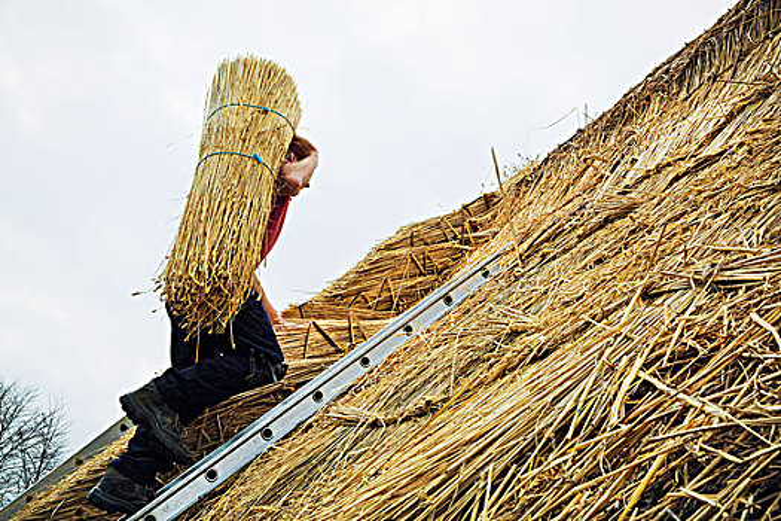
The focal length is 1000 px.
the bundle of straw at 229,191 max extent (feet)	3.0
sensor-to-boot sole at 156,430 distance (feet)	10.1
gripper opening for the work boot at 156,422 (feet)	0.3
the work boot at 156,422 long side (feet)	0.9
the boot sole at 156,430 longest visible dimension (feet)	1.0
